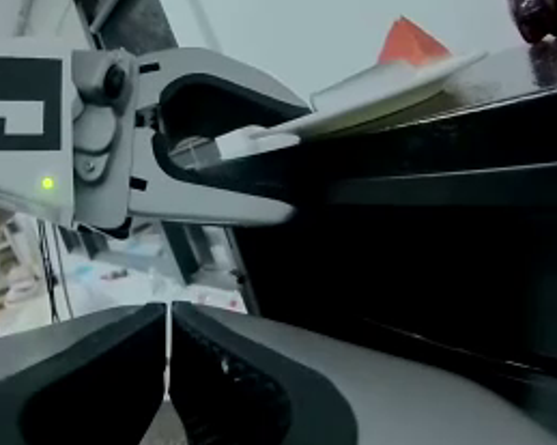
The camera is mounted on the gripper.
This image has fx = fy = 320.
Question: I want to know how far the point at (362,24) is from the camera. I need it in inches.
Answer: about 15.1 inches

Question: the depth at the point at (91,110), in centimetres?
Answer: about 13.7 centimetres

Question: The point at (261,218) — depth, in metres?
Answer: about 0.177 metres

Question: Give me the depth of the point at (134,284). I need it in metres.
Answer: about 1.910 metres

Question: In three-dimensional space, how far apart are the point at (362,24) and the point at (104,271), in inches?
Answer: about 95.6 inches

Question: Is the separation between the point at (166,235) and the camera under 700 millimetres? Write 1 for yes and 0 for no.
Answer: 0

